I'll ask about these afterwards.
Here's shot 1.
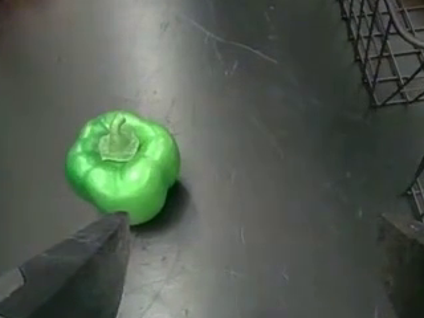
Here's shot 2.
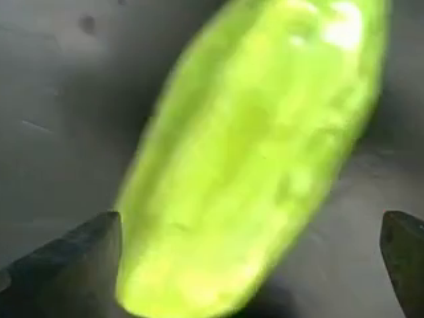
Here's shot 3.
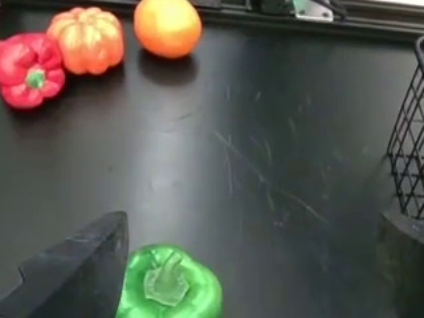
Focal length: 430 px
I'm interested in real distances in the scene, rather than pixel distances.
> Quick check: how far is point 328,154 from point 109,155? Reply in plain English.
It's about 8.8in.
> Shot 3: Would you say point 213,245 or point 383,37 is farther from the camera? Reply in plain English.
Probably point 383,37.
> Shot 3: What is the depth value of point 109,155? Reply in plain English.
The depth is 16.5in.
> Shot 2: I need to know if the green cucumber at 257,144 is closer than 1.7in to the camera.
No.
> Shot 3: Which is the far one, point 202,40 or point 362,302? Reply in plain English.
Point 202,40 is more distant.
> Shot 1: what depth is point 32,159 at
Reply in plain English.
Roughly 14.7in from the viewpoint.
